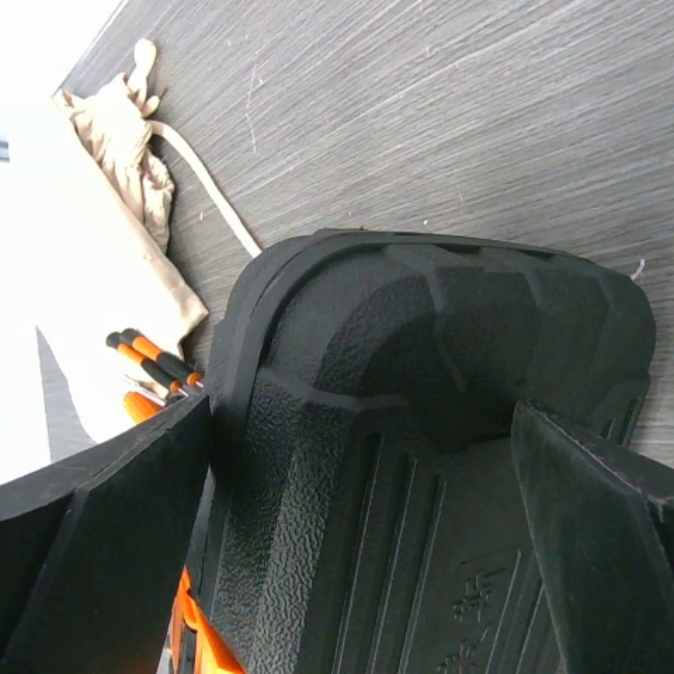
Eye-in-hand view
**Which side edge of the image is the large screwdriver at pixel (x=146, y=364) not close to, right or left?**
Right.

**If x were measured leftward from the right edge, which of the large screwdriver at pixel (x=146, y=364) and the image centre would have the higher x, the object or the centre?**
The object.

